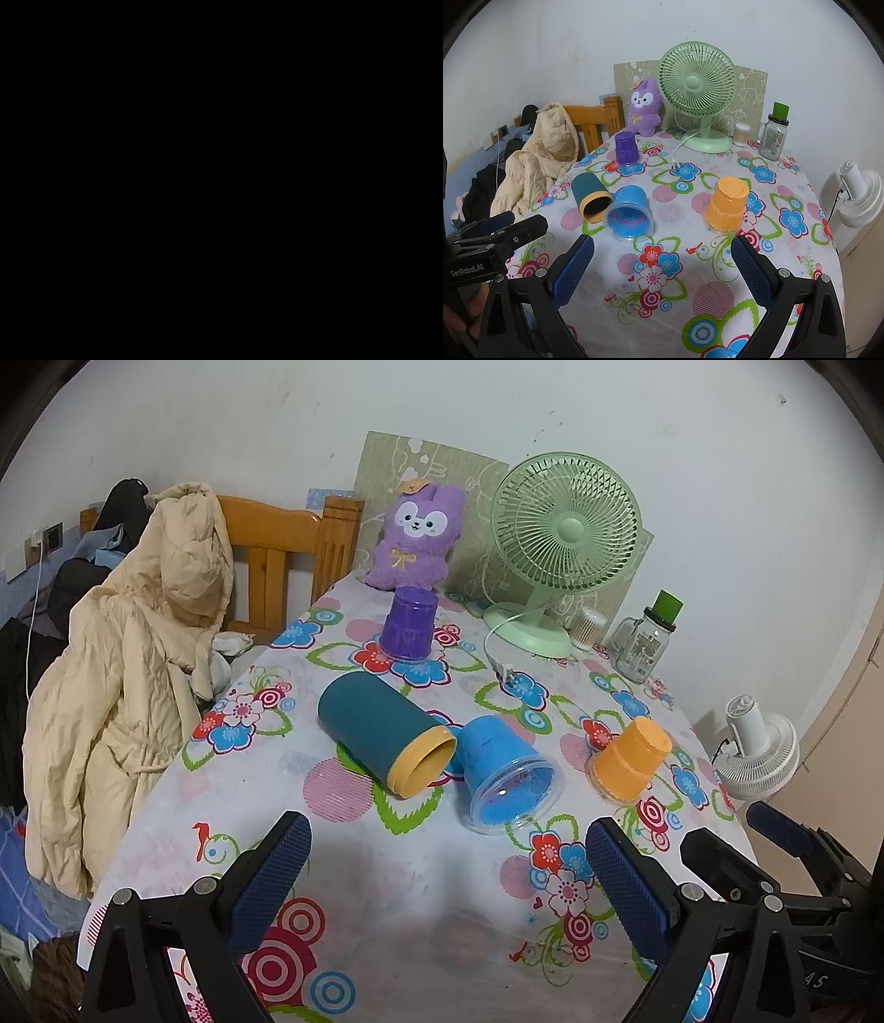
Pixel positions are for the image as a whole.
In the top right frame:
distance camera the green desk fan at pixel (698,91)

35.8 cm

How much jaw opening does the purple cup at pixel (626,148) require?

6.1 cm

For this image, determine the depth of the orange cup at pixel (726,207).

24.1 cm

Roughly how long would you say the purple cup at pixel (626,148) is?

9.4 cm

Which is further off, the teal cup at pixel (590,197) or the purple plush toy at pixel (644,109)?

the purple plush toy

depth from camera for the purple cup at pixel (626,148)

41.8 cm

